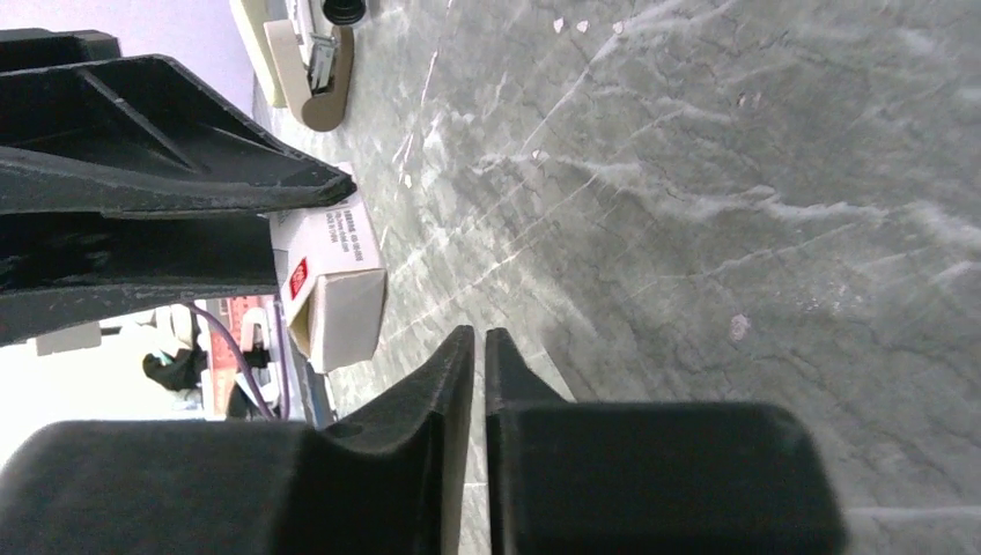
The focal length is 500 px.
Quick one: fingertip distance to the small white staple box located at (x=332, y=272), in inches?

About 2.0 inches from the small white staple box located at (x=332, y=272).

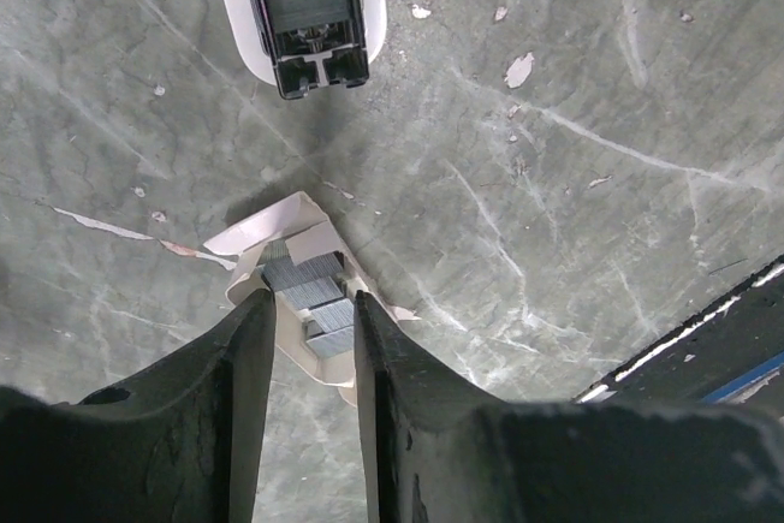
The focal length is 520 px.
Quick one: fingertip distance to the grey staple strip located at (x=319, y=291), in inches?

About 0.2 inches from the grey staple strip located at (x=319, y=291).

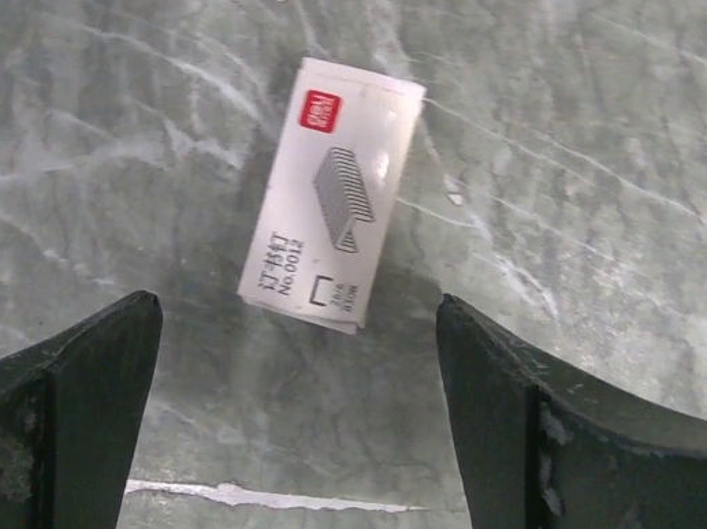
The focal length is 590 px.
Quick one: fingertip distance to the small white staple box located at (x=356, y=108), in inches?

About 2.0 inches from the small white staple box located at (x=356, y=108).

